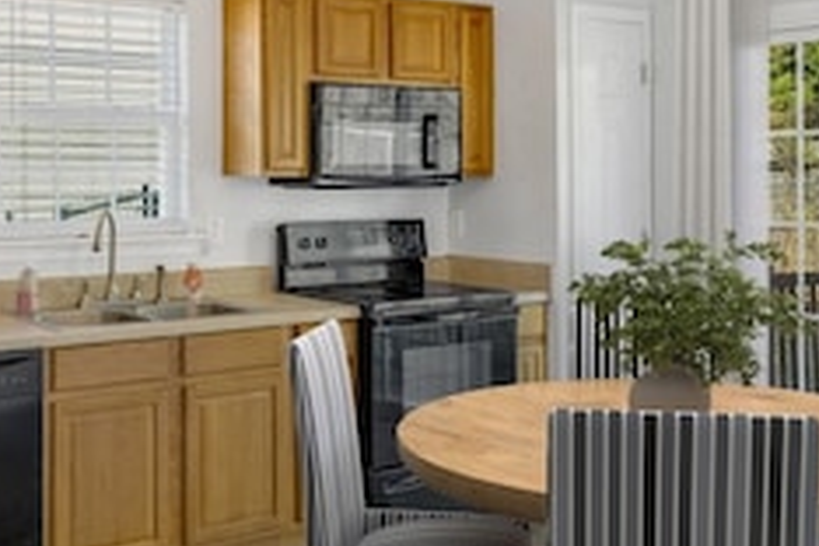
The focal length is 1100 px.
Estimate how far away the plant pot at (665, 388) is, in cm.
252.5
